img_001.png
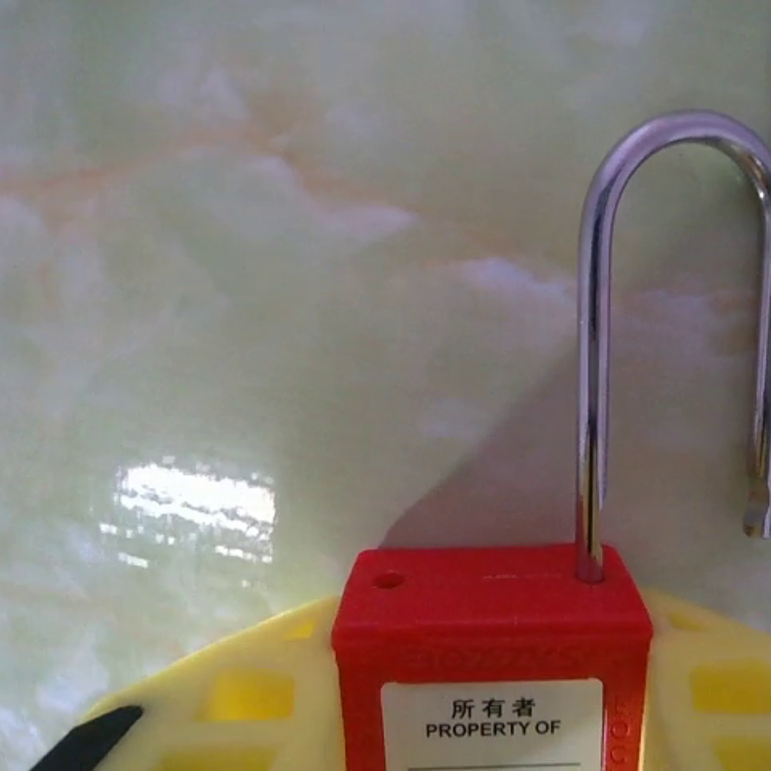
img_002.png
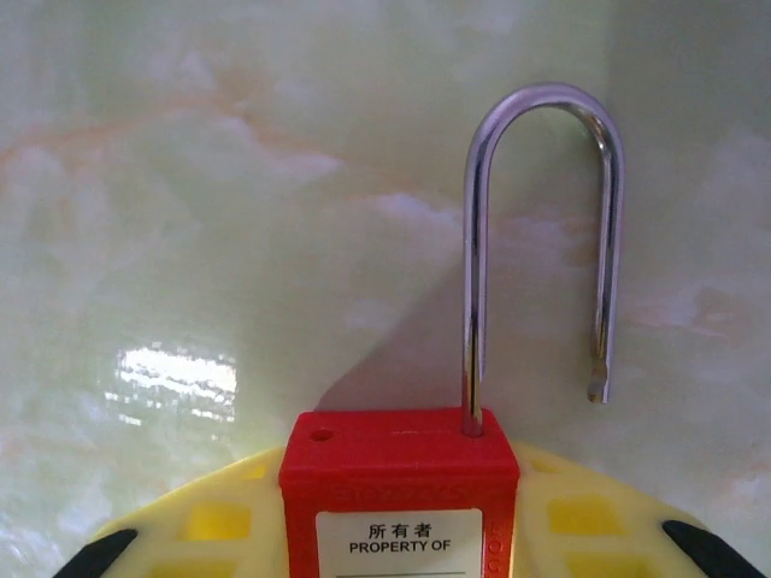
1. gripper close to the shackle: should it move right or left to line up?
right
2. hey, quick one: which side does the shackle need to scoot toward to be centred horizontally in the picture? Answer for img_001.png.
left
